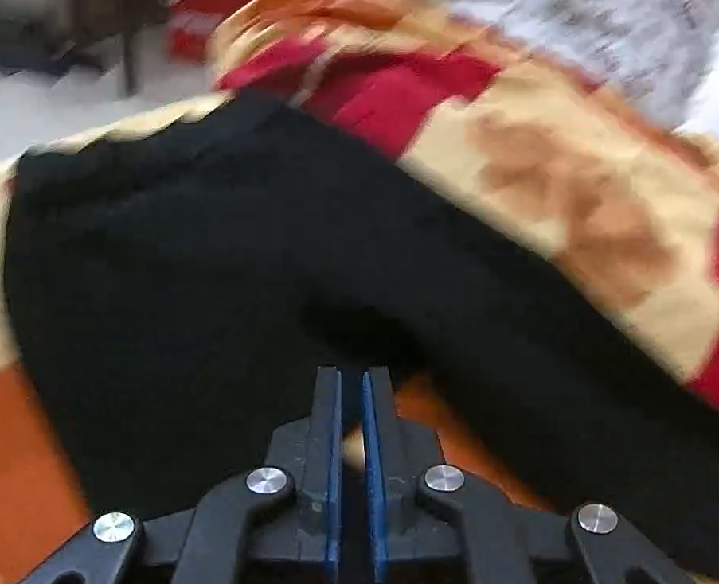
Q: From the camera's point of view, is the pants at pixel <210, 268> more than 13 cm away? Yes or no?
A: yes
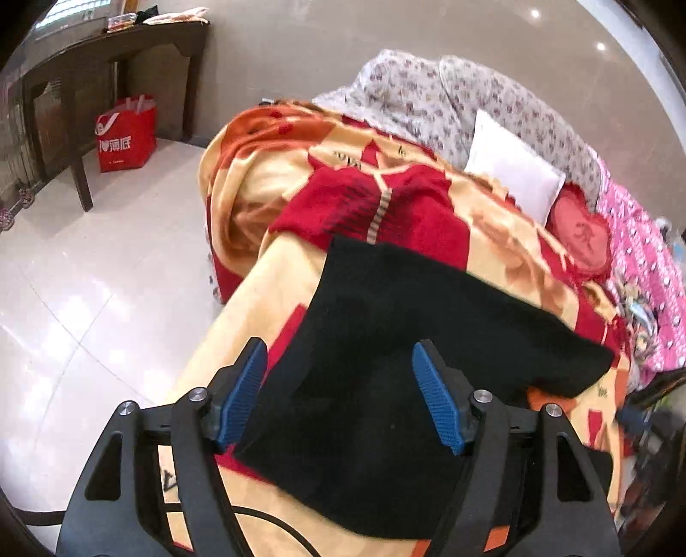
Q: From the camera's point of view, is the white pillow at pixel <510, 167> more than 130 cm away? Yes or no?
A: no
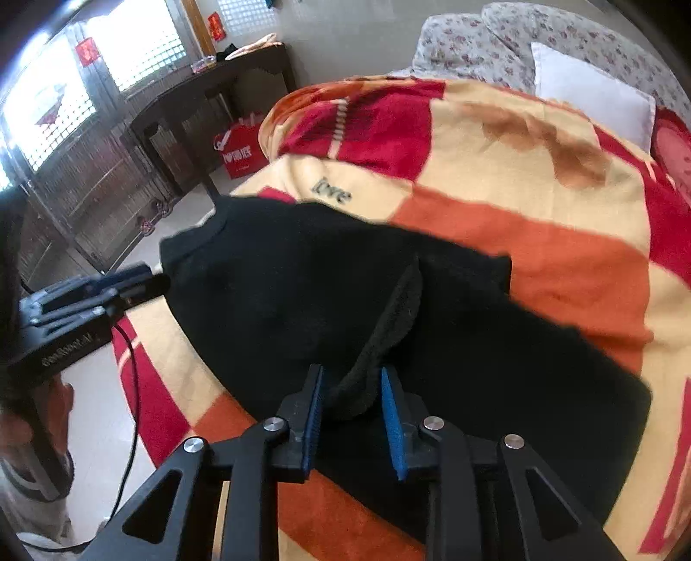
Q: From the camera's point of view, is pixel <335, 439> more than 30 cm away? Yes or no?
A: no
